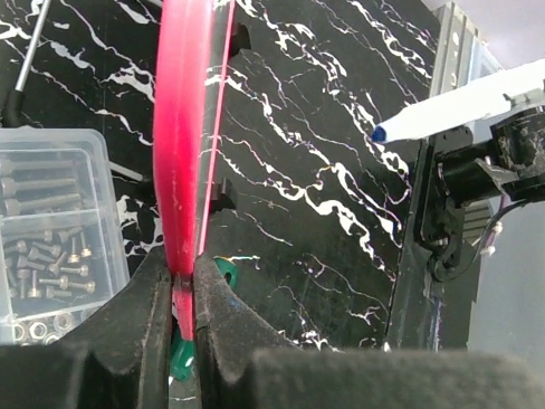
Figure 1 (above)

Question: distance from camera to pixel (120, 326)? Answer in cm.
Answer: Around 8.1 cm.

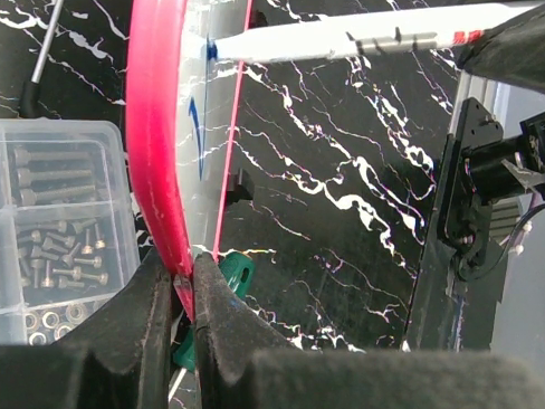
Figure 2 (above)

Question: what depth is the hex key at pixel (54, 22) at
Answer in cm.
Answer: Around 30.6 cm.

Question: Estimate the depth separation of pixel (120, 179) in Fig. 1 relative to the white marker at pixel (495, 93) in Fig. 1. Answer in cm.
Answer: Around 19.9 cm.

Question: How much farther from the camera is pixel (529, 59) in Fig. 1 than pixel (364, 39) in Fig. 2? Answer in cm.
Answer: 67.0 cm.

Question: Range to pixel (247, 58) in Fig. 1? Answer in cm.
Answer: Around 43.6 cm.

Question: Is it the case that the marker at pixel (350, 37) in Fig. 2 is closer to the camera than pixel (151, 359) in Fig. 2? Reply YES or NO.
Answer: NO.

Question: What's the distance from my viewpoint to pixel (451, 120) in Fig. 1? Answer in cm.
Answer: Around 12.2 cm.

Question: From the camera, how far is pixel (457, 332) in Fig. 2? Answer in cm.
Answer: Around 50.9 cm.

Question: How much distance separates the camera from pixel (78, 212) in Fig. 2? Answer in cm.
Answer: Around 24.7 cm.

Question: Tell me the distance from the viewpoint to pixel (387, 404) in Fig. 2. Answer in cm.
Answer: Around 3.3 cm.

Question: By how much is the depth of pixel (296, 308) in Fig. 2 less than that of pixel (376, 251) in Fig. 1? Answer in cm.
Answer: 10.2 cm.

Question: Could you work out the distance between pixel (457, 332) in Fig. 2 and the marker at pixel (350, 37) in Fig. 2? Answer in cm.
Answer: Around 45.3 cm.

